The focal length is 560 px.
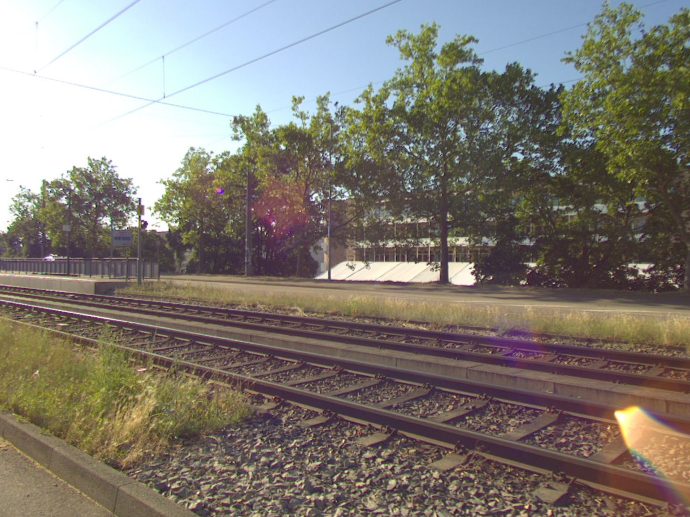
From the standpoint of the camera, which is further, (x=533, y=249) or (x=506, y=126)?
(x=533, y=249)

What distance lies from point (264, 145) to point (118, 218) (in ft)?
96.1

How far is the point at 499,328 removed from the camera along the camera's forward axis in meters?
10.2

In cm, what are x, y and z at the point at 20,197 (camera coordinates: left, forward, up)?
(4434, 7511, 808)

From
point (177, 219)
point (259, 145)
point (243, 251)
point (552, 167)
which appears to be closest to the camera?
point (552, 167)

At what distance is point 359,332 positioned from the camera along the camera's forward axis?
10602 millimetres

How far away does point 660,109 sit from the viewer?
21.0 m

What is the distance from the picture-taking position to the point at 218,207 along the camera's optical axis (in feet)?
168

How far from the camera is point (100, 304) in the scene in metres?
15.3

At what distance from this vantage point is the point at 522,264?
31.0 metres

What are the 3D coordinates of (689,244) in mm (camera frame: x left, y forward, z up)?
(-17773, 29779, 719)

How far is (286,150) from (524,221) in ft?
51.5

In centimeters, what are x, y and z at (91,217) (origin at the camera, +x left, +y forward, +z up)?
(2701, 5902, 422)

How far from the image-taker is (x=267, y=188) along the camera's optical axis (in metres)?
42.4

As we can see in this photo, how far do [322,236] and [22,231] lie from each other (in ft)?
181

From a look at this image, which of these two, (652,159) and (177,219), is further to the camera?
(177,219)

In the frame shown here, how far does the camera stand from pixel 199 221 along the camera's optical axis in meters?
48.0

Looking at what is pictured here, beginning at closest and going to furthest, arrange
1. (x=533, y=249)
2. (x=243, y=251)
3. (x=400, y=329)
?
1. (x=400, y=329)
2. (x=533, y=249)
3. (x=243, y=251)

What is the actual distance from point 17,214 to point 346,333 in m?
78.6

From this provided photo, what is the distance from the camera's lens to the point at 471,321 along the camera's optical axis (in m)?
10.8

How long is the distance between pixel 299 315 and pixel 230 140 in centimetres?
2996

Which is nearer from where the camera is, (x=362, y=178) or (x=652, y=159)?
(x=652, y=159)

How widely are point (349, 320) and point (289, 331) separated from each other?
8.57 ft
